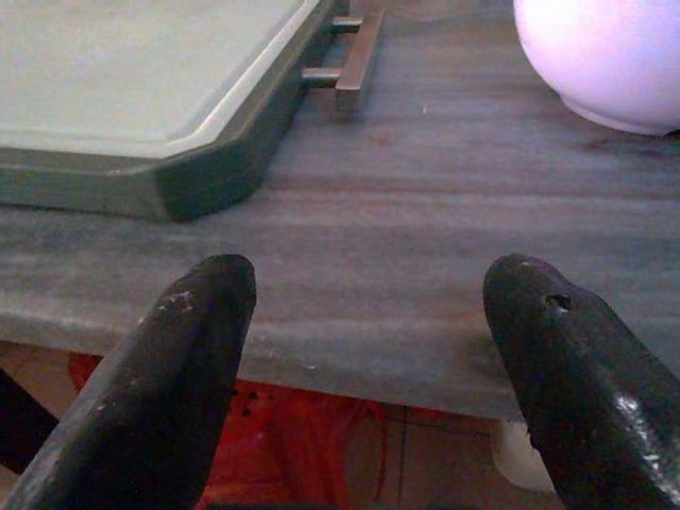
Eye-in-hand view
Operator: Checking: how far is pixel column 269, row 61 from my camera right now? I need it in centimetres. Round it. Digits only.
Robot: 20
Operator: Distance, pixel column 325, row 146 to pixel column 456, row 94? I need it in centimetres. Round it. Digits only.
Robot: 8
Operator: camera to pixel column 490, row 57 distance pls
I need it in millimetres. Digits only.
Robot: 251
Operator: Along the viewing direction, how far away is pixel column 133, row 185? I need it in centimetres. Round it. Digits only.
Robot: 14
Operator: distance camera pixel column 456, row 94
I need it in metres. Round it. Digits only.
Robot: 0.22
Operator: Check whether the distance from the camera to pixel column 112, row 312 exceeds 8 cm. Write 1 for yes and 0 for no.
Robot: 1
